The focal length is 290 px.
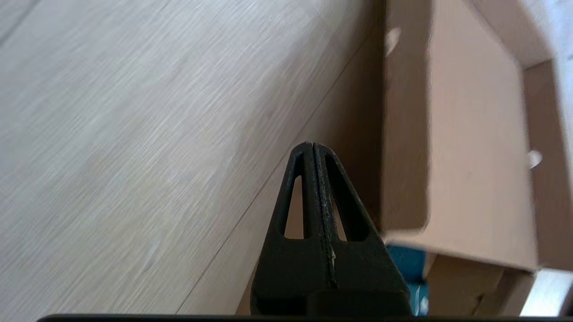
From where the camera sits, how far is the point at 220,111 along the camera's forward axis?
248 millimetres

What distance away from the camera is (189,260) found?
0.254 metres

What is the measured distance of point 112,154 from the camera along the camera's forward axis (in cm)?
21.8

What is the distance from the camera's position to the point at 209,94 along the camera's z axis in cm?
24.3

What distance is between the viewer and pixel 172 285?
25.1cm

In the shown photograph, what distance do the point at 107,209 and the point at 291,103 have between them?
181 millimetres

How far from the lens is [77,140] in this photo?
0.208m

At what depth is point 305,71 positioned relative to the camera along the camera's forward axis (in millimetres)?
290

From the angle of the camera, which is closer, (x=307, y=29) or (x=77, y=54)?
(x=77, y=54)

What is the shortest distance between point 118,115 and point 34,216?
8.9cm

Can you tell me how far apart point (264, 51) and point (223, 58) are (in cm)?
4.0

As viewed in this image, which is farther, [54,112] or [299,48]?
[299,48]

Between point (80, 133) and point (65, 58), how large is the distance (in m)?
0.054

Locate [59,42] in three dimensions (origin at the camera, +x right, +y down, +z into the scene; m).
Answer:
(-0.159, -0.086, 0.202)

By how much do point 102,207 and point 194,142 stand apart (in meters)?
0.084

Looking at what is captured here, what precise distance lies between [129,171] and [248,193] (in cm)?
10.0

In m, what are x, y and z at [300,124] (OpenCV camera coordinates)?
(0.014, -0.041, 0.292)

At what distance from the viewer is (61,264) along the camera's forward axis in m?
0.209

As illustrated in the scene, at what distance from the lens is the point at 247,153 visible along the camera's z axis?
264 millimetres

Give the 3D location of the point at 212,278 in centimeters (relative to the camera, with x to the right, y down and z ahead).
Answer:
(-6.9, 10.7, 27.1)
